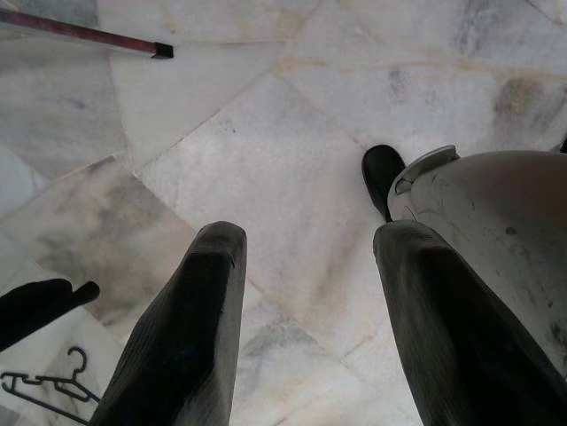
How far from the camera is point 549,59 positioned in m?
0.552

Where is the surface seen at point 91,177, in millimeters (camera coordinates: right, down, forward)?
(-378, -78, 681)

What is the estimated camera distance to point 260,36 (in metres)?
0.592

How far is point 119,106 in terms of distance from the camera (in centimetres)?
64.6

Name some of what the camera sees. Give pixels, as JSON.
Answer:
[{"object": "hanger", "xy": [49, 389]}]

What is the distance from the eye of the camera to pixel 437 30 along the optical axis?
0.562 m

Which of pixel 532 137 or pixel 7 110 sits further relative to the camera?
pixel 7 110

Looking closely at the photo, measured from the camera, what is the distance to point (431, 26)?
1.844ft

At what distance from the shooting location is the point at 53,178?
69.8cm

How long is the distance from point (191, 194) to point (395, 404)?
1.753 ft

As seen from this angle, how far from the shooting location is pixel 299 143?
61.3 centimetres

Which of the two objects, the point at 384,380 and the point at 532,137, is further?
the point at 384,380

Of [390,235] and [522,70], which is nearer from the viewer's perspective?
[390,235]

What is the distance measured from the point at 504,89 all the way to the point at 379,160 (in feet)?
0.740

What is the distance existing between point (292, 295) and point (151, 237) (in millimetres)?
287

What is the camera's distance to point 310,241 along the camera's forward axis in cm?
63.8

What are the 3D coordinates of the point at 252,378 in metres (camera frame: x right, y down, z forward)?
(-0.071, 0.311, 0.701)

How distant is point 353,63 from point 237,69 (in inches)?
7.64
